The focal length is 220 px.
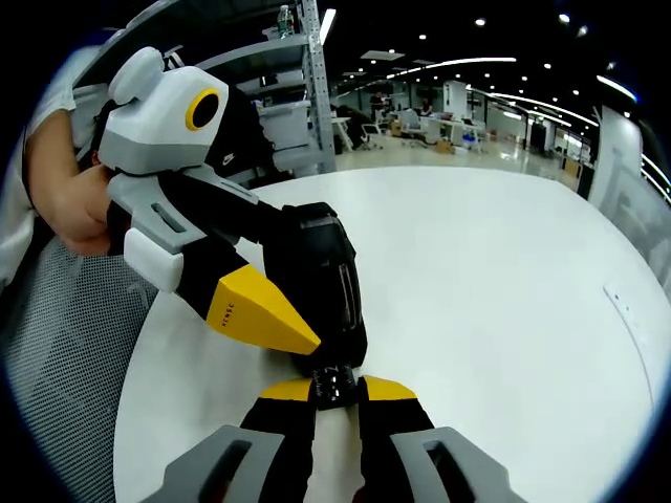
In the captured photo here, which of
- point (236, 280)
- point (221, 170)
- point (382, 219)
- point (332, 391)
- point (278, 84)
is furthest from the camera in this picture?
point (278, 84)

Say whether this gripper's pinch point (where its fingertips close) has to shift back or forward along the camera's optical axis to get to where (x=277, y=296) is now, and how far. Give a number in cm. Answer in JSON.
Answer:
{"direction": "back", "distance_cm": 3.0}

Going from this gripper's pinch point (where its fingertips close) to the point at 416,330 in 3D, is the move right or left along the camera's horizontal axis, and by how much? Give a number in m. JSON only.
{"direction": "right", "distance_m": 0.057}

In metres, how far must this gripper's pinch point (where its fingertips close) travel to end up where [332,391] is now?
0.021

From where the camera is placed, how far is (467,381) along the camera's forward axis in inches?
4.74

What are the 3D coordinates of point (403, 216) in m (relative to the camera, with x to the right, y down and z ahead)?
(0.092, -0.071, 0.304)

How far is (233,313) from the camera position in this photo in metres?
0.082

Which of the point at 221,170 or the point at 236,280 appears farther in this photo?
the point at 221,170

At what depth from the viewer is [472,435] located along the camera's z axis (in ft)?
0.293

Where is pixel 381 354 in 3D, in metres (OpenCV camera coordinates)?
(0.030, 0.065, 0.150)

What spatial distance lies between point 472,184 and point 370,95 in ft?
20.950

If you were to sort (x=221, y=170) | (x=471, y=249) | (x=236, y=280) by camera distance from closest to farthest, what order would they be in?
(x=236, y=280) < (x=471, y=249) < (x=221, y=170)

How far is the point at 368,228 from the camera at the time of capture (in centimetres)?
28.6

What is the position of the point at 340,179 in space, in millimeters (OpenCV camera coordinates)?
(2, -188, 459)

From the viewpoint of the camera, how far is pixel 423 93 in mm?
4614

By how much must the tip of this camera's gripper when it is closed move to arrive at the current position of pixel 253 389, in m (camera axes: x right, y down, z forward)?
(-0.065, 0.026, 0.006)

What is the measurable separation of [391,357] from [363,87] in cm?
676.1

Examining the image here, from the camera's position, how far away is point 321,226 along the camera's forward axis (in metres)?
0.129

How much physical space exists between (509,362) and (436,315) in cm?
7.6

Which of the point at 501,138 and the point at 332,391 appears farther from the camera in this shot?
the point at 501,138

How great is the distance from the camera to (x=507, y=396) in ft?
0.332

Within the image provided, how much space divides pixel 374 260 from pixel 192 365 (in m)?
0.206

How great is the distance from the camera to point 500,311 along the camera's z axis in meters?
0.159

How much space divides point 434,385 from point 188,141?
8.52 inches

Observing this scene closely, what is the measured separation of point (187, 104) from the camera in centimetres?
6.8

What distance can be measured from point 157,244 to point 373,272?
0.188m

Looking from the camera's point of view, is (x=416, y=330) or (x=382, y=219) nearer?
(x=416, y=330)
